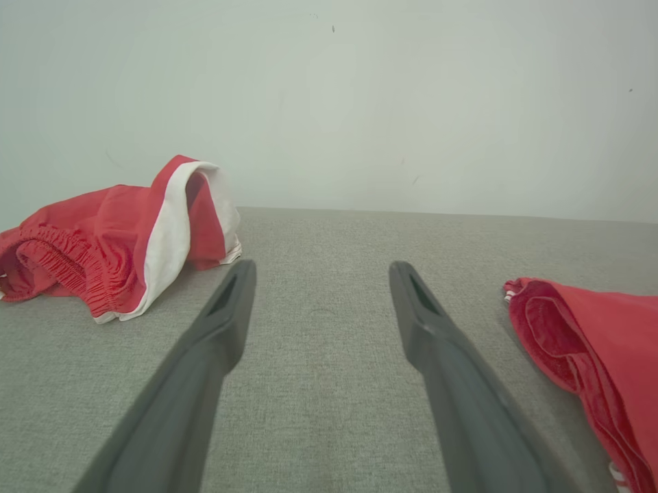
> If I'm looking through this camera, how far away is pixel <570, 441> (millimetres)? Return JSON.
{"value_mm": 208}
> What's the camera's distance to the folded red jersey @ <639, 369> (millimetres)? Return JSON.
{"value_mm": 207}
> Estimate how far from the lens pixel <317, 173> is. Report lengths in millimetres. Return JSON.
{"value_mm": 648}
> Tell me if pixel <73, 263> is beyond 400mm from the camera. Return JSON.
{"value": false}
